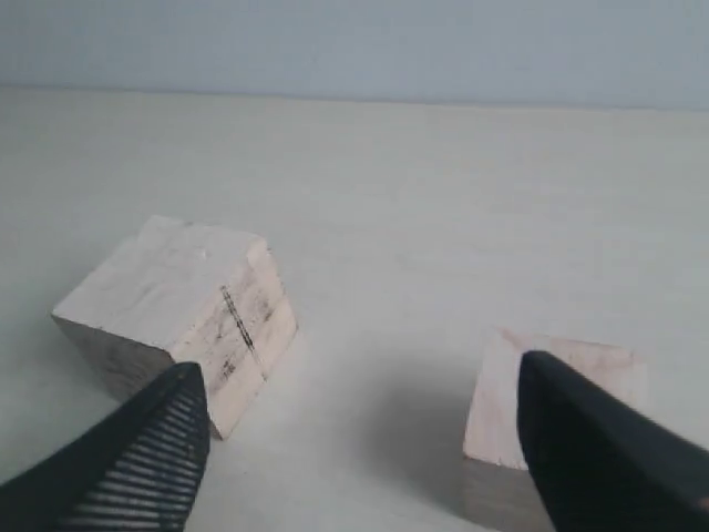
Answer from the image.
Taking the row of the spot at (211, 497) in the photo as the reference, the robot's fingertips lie above it.
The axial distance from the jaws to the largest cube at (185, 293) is 5 in.
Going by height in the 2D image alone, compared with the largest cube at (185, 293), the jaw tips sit lower.
